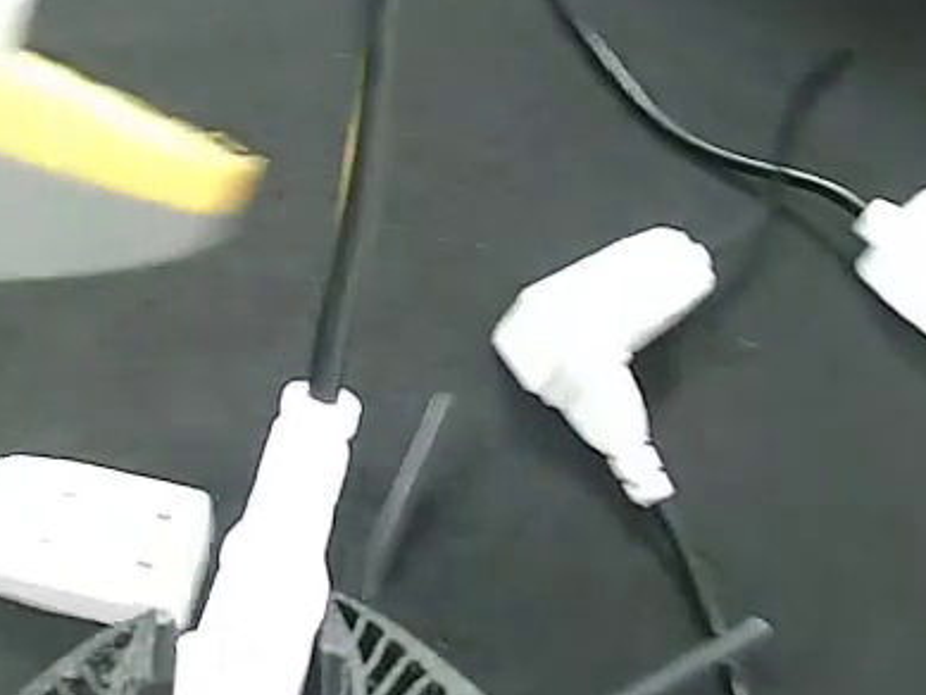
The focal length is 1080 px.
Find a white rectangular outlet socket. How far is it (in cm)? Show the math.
Location: (77, 534)
Edges: (61, 612), (91, 465)
Apparent span = √((91 − 61)² + (612 − 465)²) = 150 px
Real span ≈ 3.3 cm
Distance = focal length × real span / apparent span = 1080 × 3.3 / 150 = 23.8 cm
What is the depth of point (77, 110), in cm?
12.4
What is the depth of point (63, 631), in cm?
24.5
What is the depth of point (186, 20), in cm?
33.7
